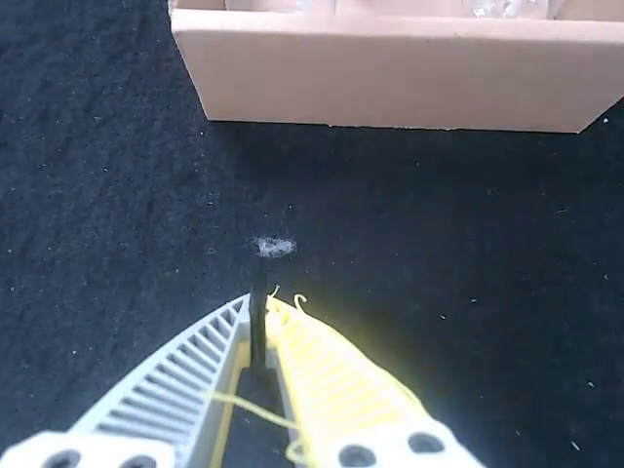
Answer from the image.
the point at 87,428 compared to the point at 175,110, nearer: the point at 87,428
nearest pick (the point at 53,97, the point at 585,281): the point at 585,281
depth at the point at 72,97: 18.9 centimeters
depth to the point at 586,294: 16.0 centimeters
